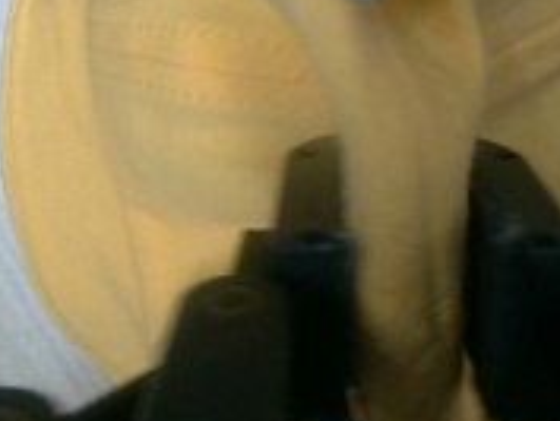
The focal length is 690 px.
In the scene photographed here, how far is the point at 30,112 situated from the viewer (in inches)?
7.56

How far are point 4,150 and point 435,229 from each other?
15.1 centimetres

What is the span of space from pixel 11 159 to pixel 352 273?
146mm

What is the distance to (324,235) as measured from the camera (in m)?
0.079

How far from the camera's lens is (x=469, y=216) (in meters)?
0.086

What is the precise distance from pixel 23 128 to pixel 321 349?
0.142m

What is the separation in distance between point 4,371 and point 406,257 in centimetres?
17.2

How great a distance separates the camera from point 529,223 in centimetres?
7.7

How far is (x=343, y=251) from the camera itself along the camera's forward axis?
7.8 centimetres

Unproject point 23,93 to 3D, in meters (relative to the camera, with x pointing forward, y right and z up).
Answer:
(0.192, -0.070, 0.032)

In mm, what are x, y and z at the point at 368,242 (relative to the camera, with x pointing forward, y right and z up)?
(82, 11, -4)

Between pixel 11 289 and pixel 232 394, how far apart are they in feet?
0.555

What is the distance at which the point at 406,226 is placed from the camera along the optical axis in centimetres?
8.1

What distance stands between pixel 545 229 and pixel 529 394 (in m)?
0.019

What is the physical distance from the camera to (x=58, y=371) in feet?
0.711

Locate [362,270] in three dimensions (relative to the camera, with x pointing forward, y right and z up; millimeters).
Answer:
(82, 10, -7)

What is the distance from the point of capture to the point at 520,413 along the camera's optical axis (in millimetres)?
78

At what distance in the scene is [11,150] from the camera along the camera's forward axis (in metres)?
0.197
